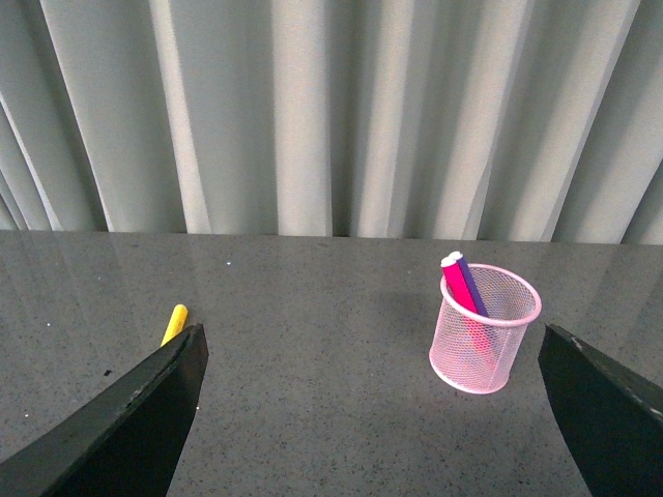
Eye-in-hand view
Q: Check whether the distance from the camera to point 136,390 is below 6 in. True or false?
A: true
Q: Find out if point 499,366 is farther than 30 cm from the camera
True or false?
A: true
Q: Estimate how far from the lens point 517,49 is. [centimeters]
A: 50
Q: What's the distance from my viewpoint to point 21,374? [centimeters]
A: 40
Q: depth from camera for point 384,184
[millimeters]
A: 621
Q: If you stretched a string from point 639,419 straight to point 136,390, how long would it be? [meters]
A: 0.09
